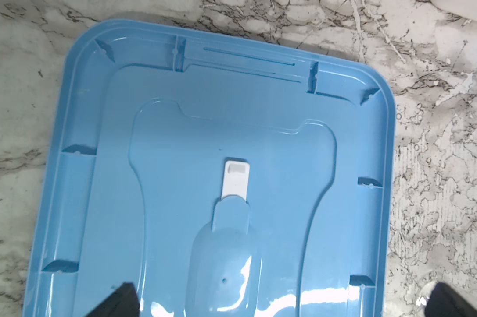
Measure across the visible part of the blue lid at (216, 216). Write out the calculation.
Physical size ~ 25.1 cm
Edges: (43, 191), (386, 242)
Apparent size = sqrt((386 - 43)**2 + (242 - 191)**2) = 347 px
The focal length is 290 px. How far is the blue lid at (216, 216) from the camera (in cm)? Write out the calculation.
Depth = focal length * physical size / apparent size = 290 * 25.1 / 347 = 21.0 cm
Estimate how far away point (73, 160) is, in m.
0.204
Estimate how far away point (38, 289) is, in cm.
19.3
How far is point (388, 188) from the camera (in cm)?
23.9
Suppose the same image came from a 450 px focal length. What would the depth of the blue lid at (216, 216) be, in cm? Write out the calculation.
Depth = focal length * physical size / apparent size = 450 * 25.1 / 347 = 32.6 cm
